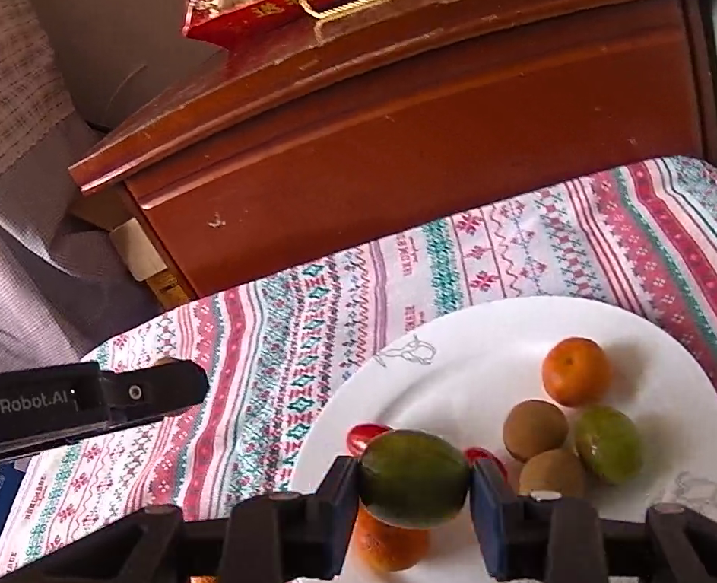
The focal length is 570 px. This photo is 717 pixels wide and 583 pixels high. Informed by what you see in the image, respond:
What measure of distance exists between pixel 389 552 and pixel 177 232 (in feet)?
1.074

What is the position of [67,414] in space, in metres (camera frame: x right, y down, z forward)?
(-0.082, 0.032, 0.141)

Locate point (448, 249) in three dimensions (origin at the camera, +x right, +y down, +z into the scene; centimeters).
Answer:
(6.2, -2.9, 38.8)

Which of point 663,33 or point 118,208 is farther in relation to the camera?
point 118,208

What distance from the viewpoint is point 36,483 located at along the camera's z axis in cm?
38.4

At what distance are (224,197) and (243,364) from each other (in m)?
0.128

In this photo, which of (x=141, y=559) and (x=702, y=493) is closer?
(x=141, y=559)

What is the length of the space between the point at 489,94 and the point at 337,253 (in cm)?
15.6

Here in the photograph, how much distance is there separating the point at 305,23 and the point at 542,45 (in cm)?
25.4

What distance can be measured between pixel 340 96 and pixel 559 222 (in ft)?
0.553

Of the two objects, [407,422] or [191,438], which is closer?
[407,422]

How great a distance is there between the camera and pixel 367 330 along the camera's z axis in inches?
14.13

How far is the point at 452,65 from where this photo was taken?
33.9cm

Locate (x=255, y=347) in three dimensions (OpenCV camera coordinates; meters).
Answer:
(-0.074, 0.039, 0.398)

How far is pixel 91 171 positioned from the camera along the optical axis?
406 millimetres

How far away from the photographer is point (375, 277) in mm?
399

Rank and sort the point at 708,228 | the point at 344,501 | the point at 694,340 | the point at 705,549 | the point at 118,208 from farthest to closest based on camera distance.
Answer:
the point at 118,208
the point at 708,228
the point at 694,340
the point at 344,501
the point at 705,549

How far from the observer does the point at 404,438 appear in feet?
0.465

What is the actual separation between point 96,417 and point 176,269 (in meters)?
0.345

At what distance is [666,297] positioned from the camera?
0.274 metres

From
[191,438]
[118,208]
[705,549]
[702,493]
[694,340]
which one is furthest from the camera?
[118,208]

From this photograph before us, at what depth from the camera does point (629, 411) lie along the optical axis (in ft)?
0.748

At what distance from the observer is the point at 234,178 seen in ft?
1.348
